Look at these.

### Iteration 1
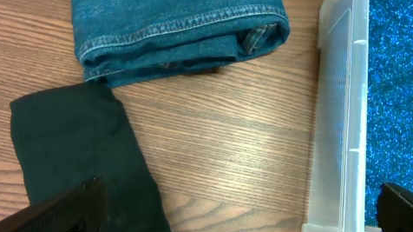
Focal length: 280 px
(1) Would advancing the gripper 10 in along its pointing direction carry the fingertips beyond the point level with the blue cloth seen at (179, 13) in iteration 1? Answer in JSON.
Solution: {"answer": true}

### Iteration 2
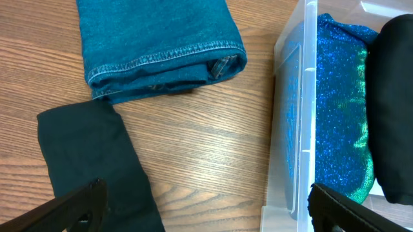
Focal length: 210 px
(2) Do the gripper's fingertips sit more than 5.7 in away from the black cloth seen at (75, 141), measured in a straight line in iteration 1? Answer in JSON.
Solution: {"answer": true}
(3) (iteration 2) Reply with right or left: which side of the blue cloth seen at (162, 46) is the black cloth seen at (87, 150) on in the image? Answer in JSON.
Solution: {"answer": "left"}
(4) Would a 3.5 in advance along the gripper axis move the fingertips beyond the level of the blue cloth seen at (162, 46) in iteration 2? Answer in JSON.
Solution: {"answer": false}
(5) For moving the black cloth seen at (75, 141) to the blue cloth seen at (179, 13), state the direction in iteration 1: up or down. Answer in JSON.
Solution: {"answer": "up"}
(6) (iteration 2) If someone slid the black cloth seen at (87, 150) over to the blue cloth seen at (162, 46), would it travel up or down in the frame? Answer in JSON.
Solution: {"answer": "up"}
